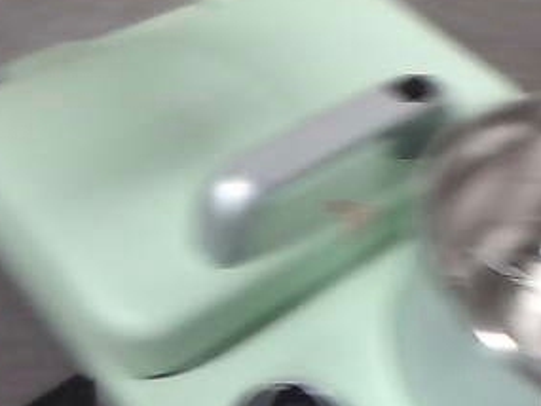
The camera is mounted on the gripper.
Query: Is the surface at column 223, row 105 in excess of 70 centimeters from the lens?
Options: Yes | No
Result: No
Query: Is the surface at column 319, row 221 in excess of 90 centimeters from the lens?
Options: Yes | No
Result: No
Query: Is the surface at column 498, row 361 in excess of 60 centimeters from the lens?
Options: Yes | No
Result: No
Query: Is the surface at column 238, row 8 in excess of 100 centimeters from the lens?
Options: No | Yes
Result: No
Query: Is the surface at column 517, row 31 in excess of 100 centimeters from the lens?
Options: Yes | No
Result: No
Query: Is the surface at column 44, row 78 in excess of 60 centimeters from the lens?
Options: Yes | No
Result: No
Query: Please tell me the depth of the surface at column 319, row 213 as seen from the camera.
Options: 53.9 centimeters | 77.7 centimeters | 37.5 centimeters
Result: 37.5 centimeters
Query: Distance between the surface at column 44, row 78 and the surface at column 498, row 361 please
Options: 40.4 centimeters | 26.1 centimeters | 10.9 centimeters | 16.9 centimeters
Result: 26.1 centimeters
